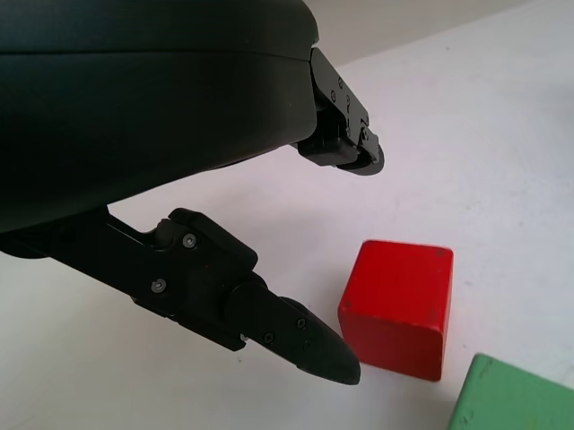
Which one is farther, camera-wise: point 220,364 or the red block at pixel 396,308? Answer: Point 220,364 lies farther out.
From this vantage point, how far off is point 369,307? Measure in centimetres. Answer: Approximately 16.9 cm.
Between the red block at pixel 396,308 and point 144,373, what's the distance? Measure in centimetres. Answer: Estimated: 17.6 cm.
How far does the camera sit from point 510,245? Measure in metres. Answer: That's 0.233 m.
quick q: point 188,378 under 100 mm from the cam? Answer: no
